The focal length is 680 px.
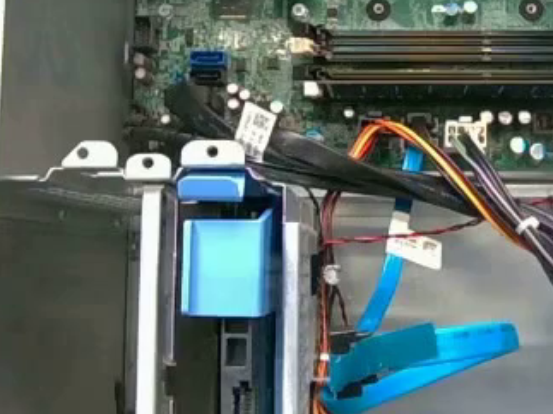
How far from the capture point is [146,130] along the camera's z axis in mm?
298

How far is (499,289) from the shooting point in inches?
12.90

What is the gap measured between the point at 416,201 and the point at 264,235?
116 millimetres

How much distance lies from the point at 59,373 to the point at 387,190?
144 millimetres

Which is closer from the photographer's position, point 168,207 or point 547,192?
point 168,207

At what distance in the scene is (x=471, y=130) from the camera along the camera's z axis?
291 mm

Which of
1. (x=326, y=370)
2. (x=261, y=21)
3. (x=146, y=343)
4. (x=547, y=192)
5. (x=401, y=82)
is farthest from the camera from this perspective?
(x=261, y=21)

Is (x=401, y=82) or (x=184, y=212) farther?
(x=401, y=82)

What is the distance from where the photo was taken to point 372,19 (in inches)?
12.95

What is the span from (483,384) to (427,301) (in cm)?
4.9

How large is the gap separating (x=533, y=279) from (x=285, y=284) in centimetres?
17.9

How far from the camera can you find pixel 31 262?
25.8 cm

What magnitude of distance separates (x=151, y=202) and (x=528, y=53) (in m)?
0.202

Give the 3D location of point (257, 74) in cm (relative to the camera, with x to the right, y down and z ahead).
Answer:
(-0.9, -6.5, 33.6)

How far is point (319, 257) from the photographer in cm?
26.3

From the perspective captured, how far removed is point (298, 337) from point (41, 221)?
11.7 cm

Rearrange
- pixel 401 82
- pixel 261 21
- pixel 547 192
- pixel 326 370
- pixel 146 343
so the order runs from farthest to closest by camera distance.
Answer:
pixel 261 21 → pixel 547 192 → pixel 401 82 → pixel 326 370 → pixel 146 343

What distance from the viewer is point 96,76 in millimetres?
293

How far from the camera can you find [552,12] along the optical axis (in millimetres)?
315

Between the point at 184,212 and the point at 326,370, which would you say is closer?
the point at 184,212

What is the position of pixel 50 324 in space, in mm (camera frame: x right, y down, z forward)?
(-84, 44, 269)

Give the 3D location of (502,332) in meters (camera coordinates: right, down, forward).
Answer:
(0.068, 0.038, 0.198)

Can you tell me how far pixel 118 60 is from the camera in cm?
32.2
